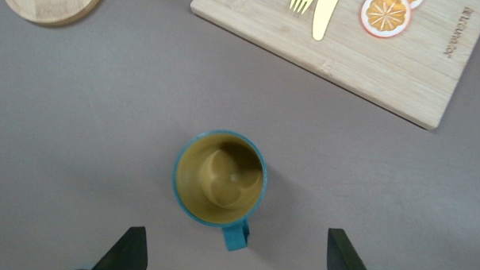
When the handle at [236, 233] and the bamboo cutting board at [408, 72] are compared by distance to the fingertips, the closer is the handle.
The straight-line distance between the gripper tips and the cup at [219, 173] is 197 millimeters.
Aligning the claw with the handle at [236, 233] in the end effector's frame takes 7 millimeters left and 36 millimeters down.
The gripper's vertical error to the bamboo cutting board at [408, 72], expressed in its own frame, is 112 millimeters up.
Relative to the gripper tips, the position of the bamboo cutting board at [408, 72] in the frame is higher.
